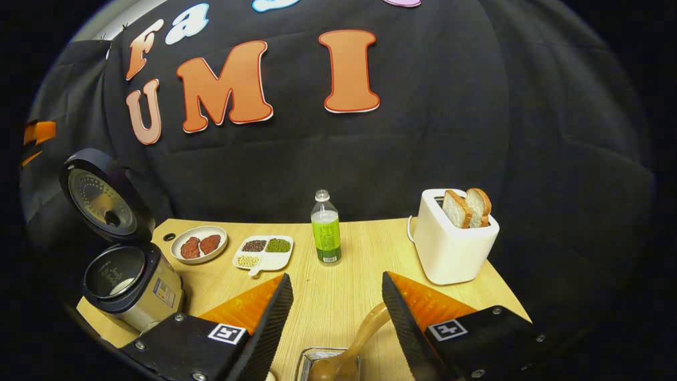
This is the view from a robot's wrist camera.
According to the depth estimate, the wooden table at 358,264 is 48.2 centimetres from the camera.
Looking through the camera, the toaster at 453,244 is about 32.6 centimetres away.
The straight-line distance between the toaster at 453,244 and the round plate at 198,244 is 67.8 centimetres.
